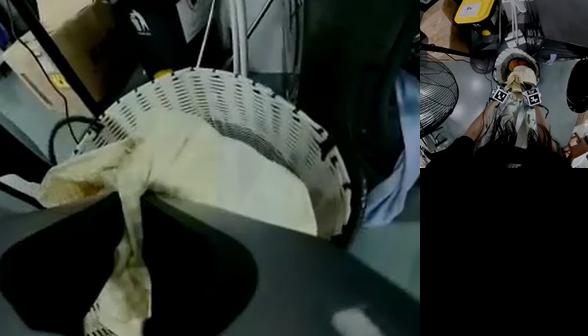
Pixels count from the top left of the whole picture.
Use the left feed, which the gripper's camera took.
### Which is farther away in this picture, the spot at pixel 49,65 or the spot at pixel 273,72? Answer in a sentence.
That would be the spot at pixel 273,72.

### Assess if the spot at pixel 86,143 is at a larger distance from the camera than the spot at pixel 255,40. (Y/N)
N

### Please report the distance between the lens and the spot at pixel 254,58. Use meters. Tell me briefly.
Roughly 0.757 m.

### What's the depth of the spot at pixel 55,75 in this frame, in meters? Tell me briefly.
About 0.602 m from the camera.

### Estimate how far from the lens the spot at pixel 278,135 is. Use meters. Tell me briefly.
About 0.342 m from the camera.

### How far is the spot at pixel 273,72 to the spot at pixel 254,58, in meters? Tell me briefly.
About 0.107 m, straight-line.

